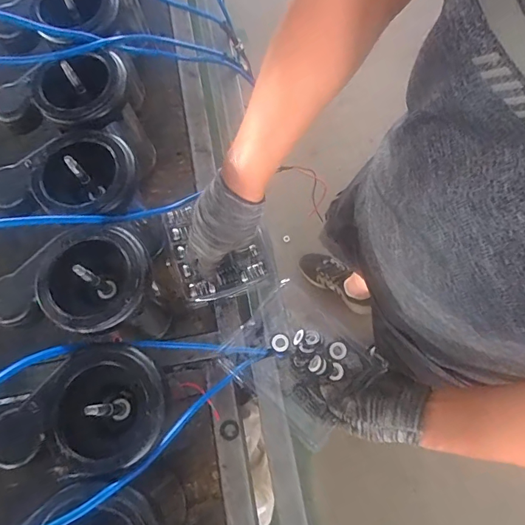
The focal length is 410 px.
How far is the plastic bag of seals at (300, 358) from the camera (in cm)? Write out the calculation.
Edges: (234, 333), (339, 423)
True size ≈ 18.6 cm
Size in the image = √((339 - 234)² + (423 - 333)²) = 138 px
Depth = focal length · true size / size in the image = 410 · 18.6 / 138 = 55.3 cm
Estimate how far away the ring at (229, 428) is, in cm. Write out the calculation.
Edges: (229, 419), (229, 441)
True size ≈ 2.9 cm
Size in the image = 441 - 419 = 22 px
Depth = focal length · true size / size in the image = 410 · 2.9 / 22 = 54.0 cm
